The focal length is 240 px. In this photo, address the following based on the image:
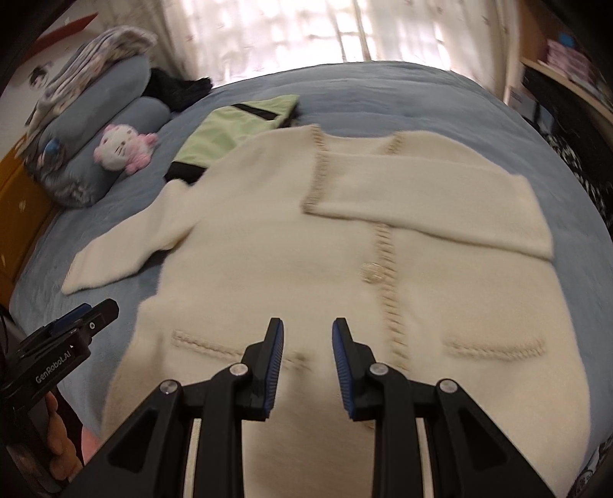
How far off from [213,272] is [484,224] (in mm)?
351

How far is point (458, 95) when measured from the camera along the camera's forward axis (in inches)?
19.83

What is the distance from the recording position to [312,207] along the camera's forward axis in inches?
11.71

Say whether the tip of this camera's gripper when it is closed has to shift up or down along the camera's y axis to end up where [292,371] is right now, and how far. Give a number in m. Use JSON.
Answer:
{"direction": "down", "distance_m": 0.053}

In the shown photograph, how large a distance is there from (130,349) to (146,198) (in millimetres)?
384

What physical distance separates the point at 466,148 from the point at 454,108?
10.94 inches

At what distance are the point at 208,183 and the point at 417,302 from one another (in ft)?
1.236

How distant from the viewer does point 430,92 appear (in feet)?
1.714

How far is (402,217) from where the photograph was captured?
26.2 centimetres

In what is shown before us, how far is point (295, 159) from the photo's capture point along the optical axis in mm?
377

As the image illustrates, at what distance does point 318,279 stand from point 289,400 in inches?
4.73

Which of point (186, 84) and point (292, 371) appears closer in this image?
point (292, 371)

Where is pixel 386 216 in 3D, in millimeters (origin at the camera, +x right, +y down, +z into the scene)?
(95, -56, 266)

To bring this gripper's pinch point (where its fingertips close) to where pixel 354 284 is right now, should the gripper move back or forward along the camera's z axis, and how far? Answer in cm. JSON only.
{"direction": "forward", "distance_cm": 9.5}

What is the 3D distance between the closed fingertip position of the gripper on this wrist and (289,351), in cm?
7.6

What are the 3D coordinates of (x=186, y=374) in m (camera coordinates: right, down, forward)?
(-0.118, 0.108, 0.189)

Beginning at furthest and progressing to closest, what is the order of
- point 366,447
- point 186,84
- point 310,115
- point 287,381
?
point 186,84 → point 310,115 → point 287,381 → point 366,447

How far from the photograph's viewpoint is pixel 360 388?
7.2cm

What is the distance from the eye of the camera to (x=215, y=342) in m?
0.207

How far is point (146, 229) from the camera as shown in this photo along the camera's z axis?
340mm

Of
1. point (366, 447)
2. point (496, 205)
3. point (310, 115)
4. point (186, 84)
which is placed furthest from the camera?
point (186, 84)

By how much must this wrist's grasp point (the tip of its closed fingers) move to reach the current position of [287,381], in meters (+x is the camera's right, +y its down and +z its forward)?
(-0.017, 0.060, 0.045)

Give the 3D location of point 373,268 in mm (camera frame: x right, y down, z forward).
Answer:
(67, 5, 231)

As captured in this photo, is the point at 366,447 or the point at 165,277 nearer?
the point at 366,447

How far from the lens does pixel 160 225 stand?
0.313 meters

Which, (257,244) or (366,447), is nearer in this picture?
(366,447)

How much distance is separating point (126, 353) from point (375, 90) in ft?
2.730
